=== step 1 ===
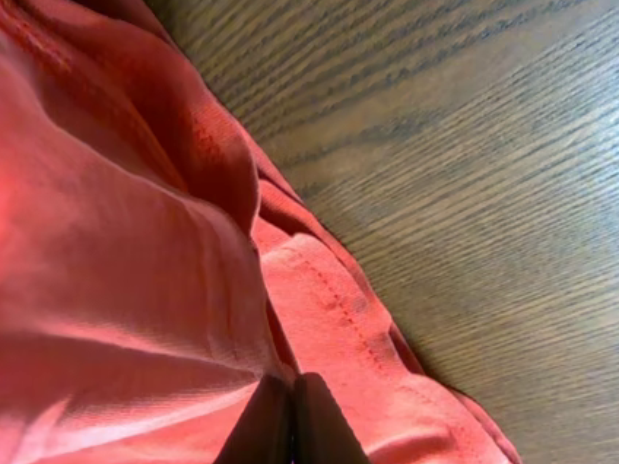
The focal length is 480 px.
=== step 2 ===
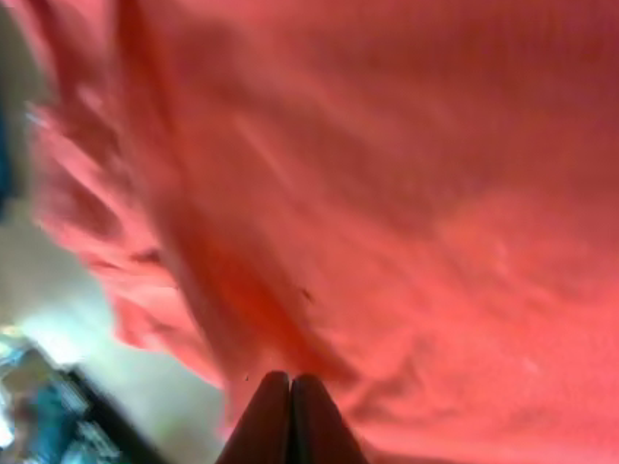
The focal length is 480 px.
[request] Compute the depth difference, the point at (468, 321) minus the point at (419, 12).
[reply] 2.8 cm.
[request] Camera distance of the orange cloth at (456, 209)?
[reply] 11.5 cm.
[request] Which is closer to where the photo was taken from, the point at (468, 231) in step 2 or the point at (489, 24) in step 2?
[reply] The point at (489, 24) in step 2.
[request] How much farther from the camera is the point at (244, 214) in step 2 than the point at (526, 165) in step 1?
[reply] 3.8 cm.
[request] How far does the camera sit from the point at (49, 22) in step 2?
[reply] 21.9 cm.
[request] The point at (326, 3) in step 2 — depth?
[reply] 11.3 cm.
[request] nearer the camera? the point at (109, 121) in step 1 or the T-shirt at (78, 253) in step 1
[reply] The point at (109, 121) in step 1.
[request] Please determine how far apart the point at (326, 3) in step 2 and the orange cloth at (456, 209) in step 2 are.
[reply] 5.9 cm.
